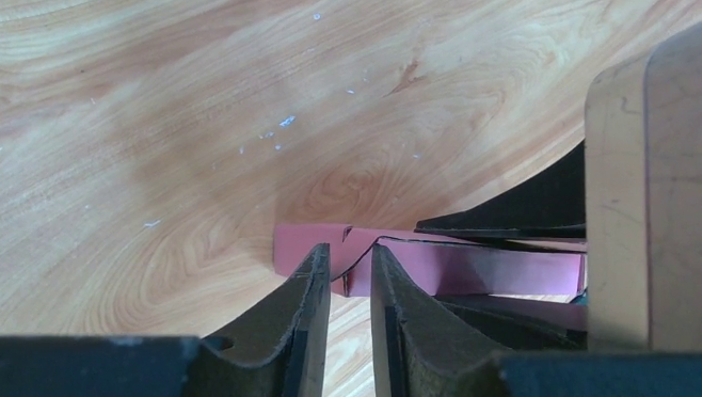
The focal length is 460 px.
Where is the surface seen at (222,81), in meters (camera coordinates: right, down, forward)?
(-0.059, -0.054, 0.213)

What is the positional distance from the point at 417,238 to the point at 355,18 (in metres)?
0.126

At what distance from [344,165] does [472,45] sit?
0.352ft

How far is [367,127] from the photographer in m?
0.248

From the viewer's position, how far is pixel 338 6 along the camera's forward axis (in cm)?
23.2

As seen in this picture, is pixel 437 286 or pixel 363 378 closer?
pixel 437 286

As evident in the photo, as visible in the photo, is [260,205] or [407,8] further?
[407,8]

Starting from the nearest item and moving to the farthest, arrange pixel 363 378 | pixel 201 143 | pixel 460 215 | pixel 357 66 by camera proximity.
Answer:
pixel 460 215 → pixel 201 143 → pixel 357 66 → pixel 363 378

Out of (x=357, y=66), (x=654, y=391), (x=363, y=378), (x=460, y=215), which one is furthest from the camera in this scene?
(x=363, y=378)

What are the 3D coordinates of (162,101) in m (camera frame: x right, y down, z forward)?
(-0.083, -0.043, 0.203)

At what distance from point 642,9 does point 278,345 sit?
1.239 ft

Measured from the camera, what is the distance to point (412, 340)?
0.246 ft

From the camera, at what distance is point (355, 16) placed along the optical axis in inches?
9.32

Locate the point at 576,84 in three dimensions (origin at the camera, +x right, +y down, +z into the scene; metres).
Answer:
(0.154, -0.077, 0.312)

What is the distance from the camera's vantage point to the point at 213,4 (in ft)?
0.679

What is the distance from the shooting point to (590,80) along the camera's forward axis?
1.040 ft

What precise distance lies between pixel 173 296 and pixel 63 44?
0.117 meters

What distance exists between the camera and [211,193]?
21.7 cm

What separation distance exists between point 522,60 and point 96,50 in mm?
236

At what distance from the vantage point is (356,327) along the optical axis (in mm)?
262

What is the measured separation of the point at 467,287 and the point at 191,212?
0.128m

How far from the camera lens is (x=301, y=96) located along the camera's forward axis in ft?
0.754

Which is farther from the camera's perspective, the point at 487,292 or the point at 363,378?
the point at 363,378
